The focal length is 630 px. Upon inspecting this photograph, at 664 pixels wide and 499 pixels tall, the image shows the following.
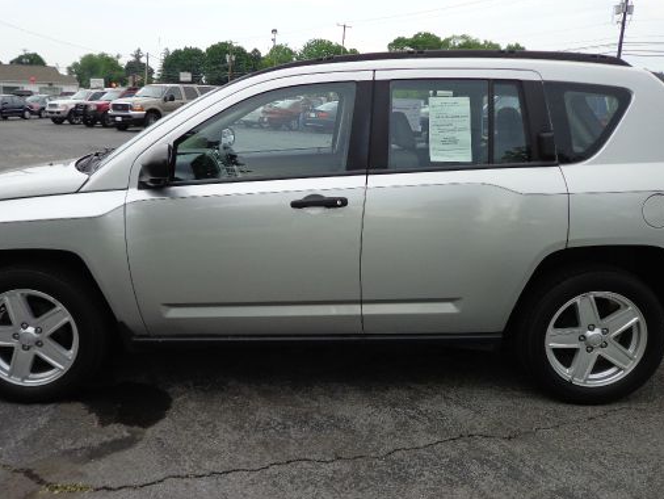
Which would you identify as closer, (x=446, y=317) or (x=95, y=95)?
(x=446, y=317)

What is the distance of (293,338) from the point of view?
11.2ft

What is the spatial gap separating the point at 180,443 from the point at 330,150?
5.51ft

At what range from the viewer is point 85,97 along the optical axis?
32.5 m

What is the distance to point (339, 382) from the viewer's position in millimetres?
3732

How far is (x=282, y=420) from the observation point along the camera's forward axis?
3275 mm

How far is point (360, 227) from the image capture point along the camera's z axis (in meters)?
3.19

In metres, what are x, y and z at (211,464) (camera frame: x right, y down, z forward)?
(-0.55, 0.98, 2.88)

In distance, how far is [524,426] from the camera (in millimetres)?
3279

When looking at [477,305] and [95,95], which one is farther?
[95,95]

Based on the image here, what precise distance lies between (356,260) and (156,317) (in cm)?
111

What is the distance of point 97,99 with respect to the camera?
31.4m

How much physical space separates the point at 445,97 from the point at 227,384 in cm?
203

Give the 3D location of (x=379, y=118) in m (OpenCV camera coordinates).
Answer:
(0.25, -0.69, 3.29)

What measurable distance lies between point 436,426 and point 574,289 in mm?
1014

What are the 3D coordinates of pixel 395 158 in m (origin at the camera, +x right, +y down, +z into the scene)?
(0.33, -0.48, 3.27)

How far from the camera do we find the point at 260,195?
3.19 meters

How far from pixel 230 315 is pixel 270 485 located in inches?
36.9

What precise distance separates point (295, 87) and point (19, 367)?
212 centimetres

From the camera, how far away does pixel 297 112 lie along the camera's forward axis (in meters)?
3.40
